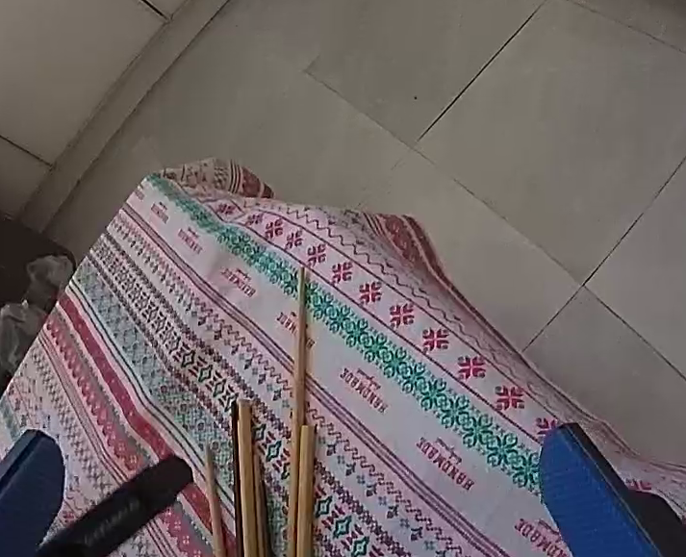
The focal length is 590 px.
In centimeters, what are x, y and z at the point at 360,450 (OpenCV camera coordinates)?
(1.1, 9.9, 33.2)

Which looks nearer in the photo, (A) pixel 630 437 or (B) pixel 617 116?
(A) pixel 630 437

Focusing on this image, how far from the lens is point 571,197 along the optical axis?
0.60 metres

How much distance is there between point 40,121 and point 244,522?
3.456 ft

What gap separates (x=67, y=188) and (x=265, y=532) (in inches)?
43.62

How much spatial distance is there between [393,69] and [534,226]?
348mm

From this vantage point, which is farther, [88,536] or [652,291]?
[652,291]

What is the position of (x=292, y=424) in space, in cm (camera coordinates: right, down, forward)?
(-3.1, 9.1, 35.9)

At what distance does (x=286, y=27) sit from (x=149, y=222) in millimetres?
642

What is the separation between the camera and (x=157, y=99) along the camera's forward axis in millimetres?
1187

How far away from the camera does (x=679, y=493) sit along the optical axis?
0.837ft

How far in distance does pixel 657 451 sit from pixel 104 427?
1.579ft

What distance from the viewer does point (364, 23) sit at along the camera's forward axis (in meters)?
0.90

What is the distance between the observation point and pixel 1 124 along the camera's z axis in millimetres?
1045

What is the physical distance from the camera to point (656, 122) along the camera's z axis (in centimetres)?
56.7

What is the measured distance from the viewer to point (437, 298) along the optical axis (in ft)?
1.21

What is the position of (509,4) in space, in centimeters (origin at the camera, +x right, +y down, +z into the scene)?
(23.7, -37.9, 74.2)

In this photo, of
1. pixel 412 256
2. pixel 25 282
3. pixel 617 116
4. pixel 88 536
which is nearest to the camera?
pixel 88 536

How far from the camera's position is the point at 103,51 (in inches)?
42.66

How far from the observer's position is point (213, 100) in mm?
1064

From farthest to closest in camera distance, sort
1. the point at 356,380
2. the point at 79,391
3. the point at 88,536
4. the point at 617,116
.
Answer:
1. the point at 617,116
2. the point at 79,391
3. the point at 356,380
4. the point at 88,536

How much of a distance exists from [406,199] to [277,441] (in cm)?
42.7

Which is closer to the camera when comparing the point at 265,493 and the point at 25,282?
the point at 265,493
